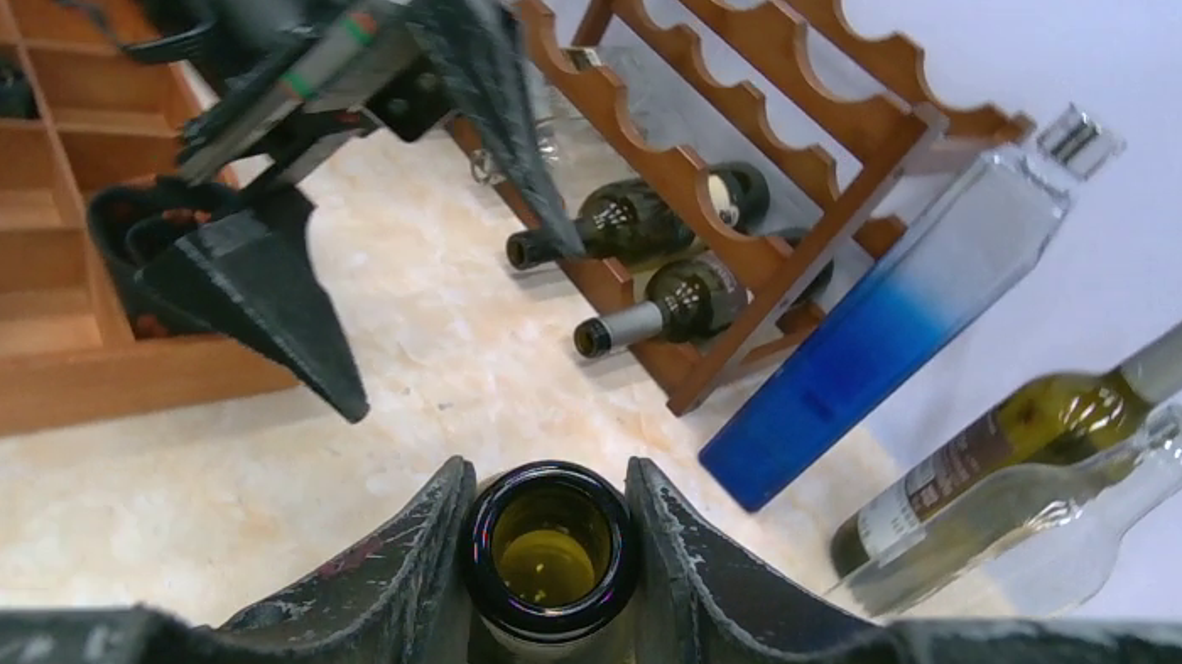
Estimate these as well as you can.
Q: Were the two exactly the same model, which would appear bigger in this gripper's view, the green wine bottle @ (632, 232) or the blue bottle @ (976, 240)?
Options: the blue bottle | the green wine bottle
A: the blue bottle
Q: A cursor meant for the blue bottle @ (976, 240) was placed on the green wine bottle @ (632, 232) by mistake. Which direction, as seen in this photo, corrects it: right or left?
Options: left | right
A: right
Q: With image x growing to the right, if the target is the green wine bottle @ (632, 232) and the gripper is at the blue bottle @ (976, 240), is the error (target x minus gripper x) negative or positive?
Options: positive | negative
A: negative
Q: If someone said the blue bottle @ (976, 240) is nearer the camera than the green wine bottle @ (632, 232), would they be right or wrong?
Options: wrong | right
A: right
